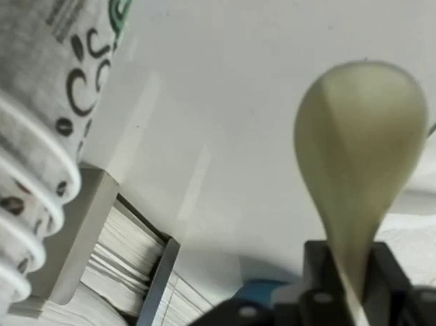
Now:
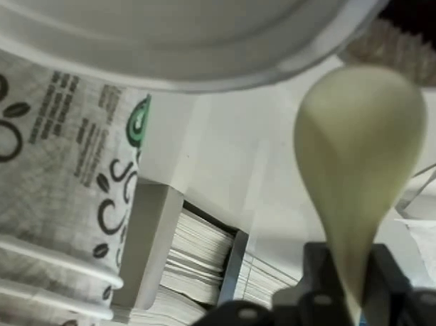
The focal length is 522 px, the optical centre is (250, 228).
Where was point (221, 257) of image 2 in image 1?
[149, 265]
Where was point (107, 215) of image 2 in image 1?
[76, 89]
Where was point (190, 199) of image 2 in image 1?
[125, 194]
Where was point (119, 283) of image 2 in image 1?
[77, 185]
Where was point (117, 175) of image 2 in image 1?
[93, 49]
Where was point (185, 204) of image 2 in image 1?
[118, 197]
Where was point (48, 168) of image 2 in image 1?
[14, 1]
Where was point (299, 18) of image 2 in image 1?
out of view
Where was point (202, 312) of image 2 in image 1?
[123, 320]
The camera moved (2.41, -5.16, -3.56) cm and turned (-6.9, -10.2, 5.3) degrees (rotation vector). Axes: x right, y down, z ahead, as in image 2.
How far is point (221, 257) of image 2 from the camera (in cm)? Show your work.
Match in image 1: (149, 265)
Lens distortion: small
Without the rotation = (149, 265) rotated by (6.9, 10.2, -5.3) degrees = (244, 207)
Shift in y = 207 - 257 = -50 px
Pixels from centre = 207 - 228 = -21 px
Depth = (focal length · move down - pixels from centre · move ahead) / shift = (522 · (-5.16) - (-21) · (-3.56)) / (-50) = (-2693.52 - 74.76) / (-50) = -2768.28 / (-50) = 55.4 cm
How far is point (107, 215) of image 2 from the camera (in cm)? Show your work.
Match in image 1: (76, 89)
Lens distortion: small
Without the rotation = (76, 89) rotated by (6.9, 10.2, -5.3) degrees = (155, 40)
Shift in y = 40 - 215 = -175 px
Pixels from centre = 40 - 228 = -188 px
Depth = (focal length · move down - pixels from centre · move ahead) / shift = (522 · (-5.16) - (-188) · (-3.56)) / (-175) = (-2693.52 - 669.28) / (-175) = -3362.8 / (-175) = 19.2 cm
